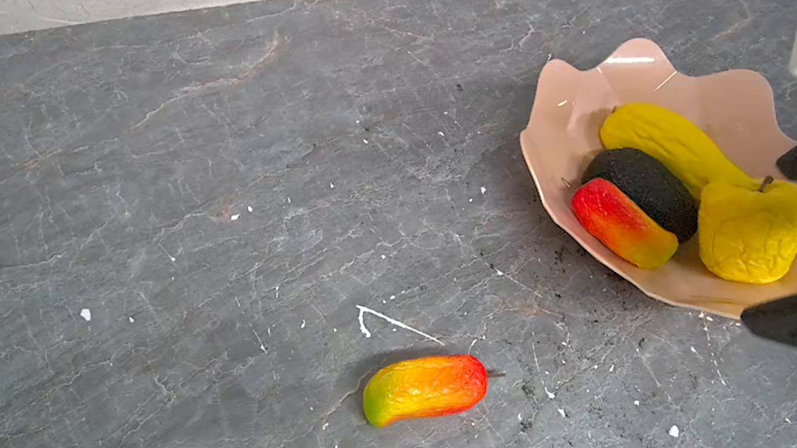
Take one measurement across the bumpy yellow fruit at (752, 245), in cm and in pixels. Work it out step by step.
Physical size: about 6.3 cm
Edge pixels: (751, 282), (755, 188)
Size in pixels = sqrt((755 - 751)^2 + (282 - 188)^2) = 94 px
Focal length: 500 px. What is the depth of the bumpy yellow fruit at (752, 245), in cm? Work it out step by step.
Depth = focal length * physical size / size in pixels = 500 * 6.3 / 94 = 33.5 cm
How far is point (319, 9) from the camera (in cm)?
56.7
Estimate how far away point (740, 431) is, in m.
0.347
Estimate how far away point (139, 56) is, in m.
0.518
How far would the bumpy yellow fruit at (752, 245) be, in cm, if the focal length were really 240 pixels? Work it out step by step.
Depth = focal length * physical size / size in pixels = 240 * 6.3 / 94 = 16.1 cm
